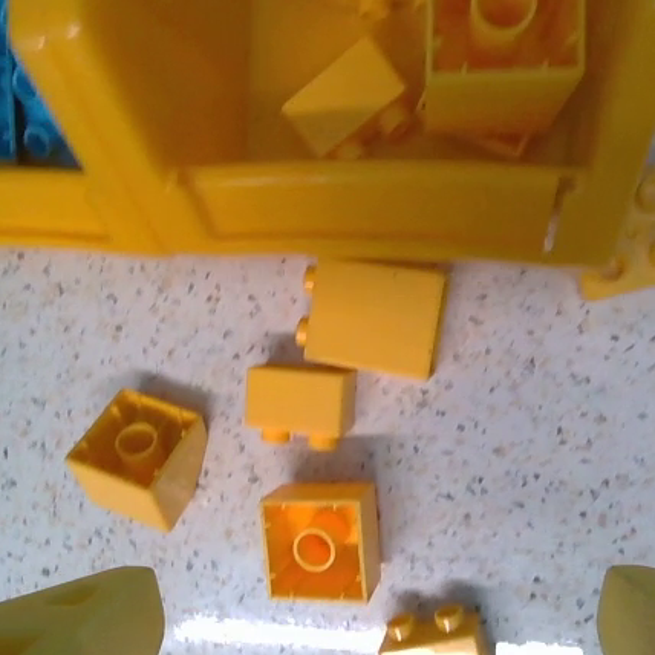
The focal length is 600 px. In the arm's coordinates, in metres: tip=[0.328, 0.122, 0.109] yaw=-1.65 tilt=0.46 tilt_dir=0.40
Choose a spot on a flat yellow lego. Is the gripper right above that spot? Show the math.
Flat yellow lego: pixel (643, 230)
Spot straight below the gripper: (446, 465)
Error right in the picture ≈ 0.055 m
Error up in the picture ≈ 0.069 m
Picture right, in the arm's axes = (cos(yaw), sin(yaw)) = (cos(-1.65), sin(-1.65)) = (-0.079, -0.997)
Picture up, in the arm's axes = (-sin(yaw), cos(yaw)) = (0.997, -0.079)
Move = error right × picture right + error up × picture up = 0.055 × (-0.079, -0.997) + 0.069 × (0.997, -0.079) = (0.064, -0.060) m
Goal = tip + move = (0.328, 0.122) + (0.064, -0.060) = (0.392, 0.062) m
Distance to move = √(0.064² + (-0.060)²) = 0.088 m
Lined up (within 0.02 m)? 0.088 ≥ 0.02, so no
